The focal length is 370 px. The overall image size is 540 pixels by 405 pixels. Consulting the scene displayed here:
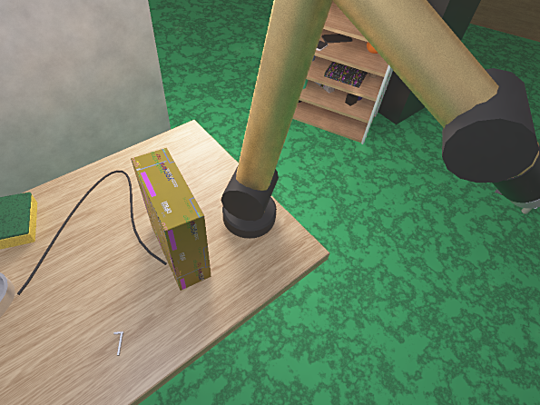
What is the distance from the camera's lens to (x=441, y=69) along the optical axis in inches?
14.48

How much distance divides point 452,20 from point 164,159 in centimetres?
164.4

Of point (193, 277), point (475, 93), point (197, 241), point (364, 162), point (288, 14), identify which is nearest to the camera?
point (475, 93)

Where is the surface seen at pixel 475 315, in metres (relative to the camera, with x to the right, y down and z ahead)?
(0.772, 0.426, 1.394)

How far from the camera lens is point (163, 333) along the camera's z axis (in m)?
0.64

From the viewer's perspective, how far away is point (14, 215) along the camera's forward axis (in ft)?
2.35

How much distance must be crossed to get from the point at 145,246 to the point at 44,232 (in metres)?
0.20

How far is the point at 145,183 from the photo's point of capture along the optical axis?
22.89 inches

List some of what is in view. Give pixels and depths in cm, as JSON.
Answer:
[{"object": "box", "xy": [173, 217], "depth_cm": 54.6}, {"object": "sponge", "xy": [13, 221], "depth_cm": 71.0}]

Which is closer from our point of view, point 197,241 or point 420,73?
point 420,73

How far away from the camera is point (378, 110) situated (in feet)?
6.91

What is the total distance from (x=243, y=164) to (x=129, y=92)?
561 mm

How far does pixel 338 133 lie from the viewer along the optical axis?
1972mm

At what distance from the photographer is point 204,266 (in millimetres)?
665

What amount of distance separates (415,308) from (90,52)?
4.376 feet

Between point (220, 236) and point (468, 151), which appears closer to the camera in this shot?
point (468, 151)

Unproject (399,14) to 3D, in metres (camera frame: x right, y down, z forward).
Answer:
(0.127, -0.183, 0.360)

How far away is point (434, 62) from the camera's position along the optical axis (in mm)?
367
